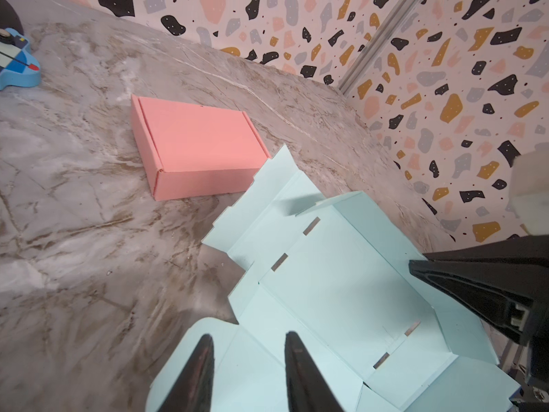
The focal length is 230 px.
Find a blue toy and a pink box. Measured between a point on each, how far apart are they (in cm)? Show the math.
Blue toy: at (4, 65), depth ≈ 23.0 cm
Pink box: at (203, 152), depth ≈ 25.8 cm
Offset across the image ≈ 20.5 cm
Depth offset = 25.8 − 23.0 = 2.8 cm
Straight-line distance = √(offset across the image² + depth offset²) = √(20.5² + 2.8²) = 20.7 cm
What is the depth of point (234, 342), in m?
0.199
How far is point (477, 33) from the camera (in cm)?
54.3
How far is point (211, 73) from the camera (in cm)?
43.5
